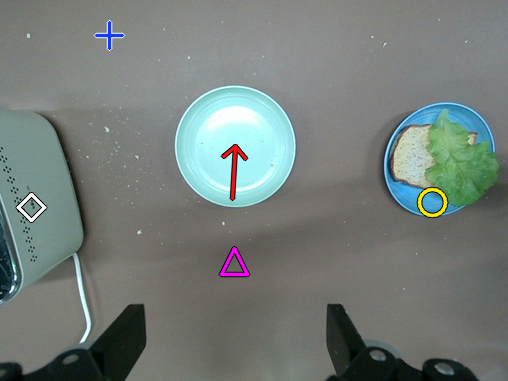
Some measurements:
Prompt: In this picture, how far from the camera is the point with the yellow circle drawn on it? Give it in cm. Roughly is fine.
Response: Roughly 56cm from the viewpoint.

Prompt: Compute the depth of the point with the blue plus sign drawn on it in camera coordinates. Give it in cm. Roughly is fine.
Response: 48cm or so.

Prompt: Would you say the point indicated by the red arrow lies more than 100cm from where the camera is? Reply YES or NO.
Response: NO.

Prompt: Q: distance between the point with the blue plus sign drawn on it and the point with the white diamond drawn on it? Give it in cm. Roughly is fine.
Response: My estimate is 29cm.

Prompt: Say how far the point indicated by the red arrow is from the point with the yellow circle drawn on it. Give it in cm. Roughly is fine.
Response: roughly 37cm

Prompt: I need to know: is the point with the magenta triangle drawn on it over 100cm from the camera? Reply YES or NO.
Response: NO.

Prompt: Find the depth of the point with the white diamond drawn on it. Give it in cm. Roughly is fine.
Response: Looks like 40cm.

